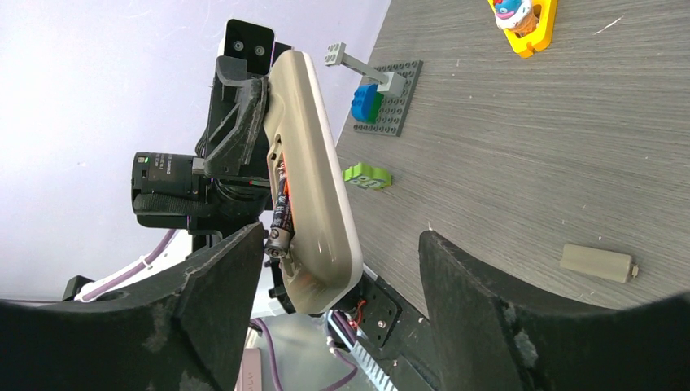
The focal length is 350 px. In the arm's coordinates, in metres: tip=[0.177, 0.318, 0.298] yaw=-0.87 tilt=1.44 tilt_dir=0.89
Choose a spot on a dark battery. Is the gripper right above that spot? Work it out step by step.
Dark battery: at (281, 213)
Spot straight below the gripper: (339, 236)
Offset right in the image ~ -0.016 m
Offset up in the image ~ 0.011 m
Image right, in the arm's axes = (cos(yaw), sin(yaw)) = (cos(-0.87), sin(-0.87)) = (0.645, -0.764)
Image up, in the arm's axes = (-sin(yaw), cos(yaw)) = (0.764, 0.645)
Move = offset right * image right + offset up * image up = -0.016 * (0.645, -0.764) + 0.011 * (0.764, 0.645) = (-0.002, 0.019) m
New position = tip + move = (0.177, 0.318) + (-0.002, 0.019) = (0.175, 0.337) m
Length of the move = sqrt((-0.002)**2 + 0.019**2) = 0.019 m
Lined up (within 0.02 m)? 0.019 < 0.02, so yes
